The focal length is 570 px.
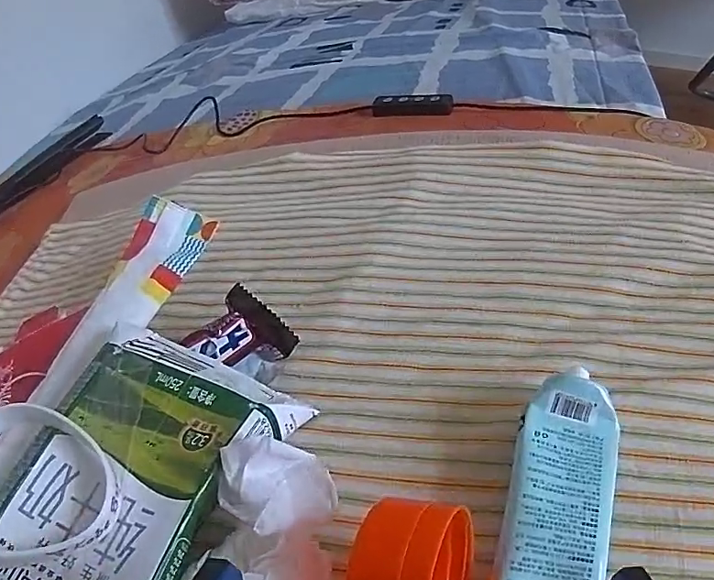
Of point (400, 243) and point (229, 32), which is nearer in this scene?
point (400, 243)

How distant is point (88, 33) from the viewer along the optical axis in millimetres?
1009

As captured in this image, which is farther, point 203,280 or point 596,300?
point 203,280

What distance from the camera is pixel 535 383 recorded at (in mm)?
210

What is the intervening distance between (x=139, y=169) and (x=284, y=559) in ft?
1.517

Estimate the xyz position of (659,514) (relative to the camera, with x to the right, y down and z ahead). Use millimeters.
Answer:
(102, 72, 159)

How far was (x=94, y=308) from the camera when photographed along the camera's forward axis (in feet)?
0.851

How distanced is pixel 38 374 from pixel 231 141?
31.2 centimetres

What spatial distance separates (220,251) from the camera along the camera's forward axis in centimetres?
32.8

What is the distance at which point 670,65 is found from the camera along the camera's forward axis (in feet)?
4.602

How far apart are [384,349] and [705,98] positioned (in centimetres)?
144.0

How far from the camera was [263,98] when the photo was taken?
26.76 inches

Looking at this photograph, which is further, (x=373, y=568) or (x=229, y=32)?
(x=229, y=32)

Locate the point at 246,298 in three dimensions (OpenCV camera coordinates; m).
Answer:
(-0.050, 0.003, 0.254)

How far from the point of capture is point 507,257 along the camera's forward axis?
27.2 cm

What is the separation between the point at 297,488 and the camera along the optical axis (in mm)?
163

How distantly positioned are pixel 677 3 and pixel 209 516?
5.584 feet
